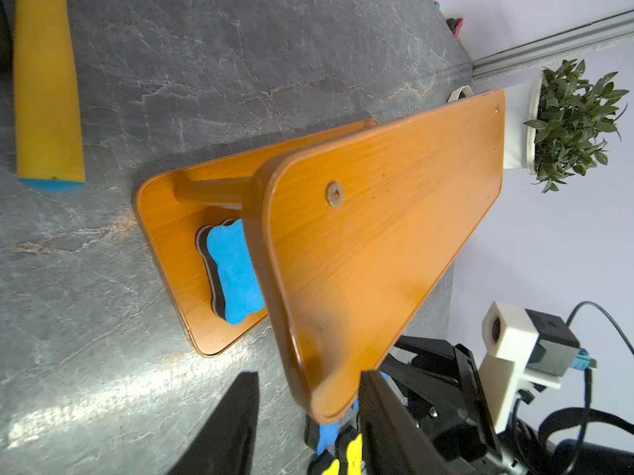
Compared with point (111, 445), is point (514, 133) farther from the camera? Write 1 for yes and 0 for no. Answer: 1
What's the depth to point (211, 44)? Answer: ~19.2 cm
Depth reading at point (87, 434)? Answer: ~16.0 cm
Next, the distance between point (278, 192) and point (87, 434). Answer: ~20.3 cm
Compute the depth of point (115, 403) in camera coordinates. Answer: ~16.9 cm
Depth to point (385, 149), please. Answer: ~11.1 cm
